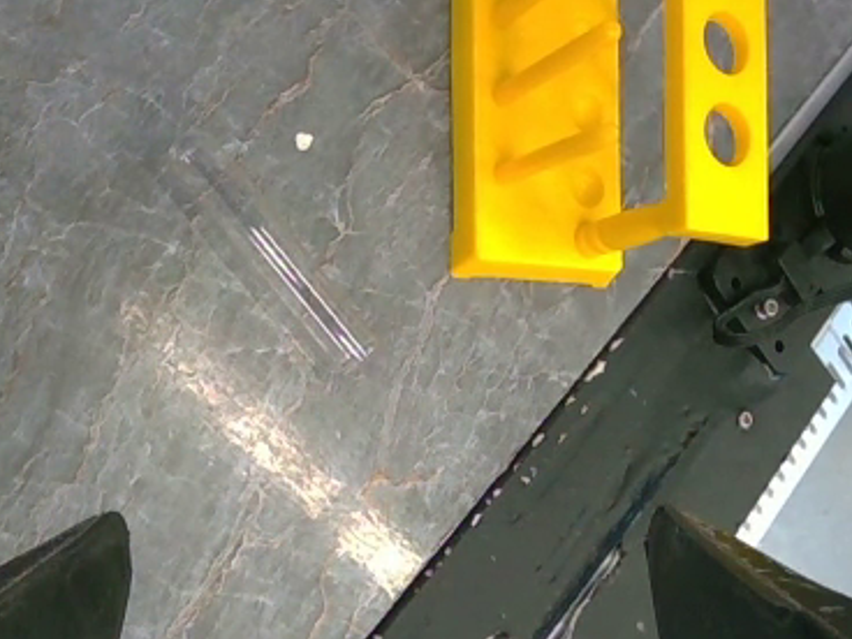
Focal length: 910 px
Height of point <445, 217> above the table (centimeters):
0.0
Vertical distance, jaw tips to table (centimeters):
18.1
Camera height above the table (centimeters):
31.6
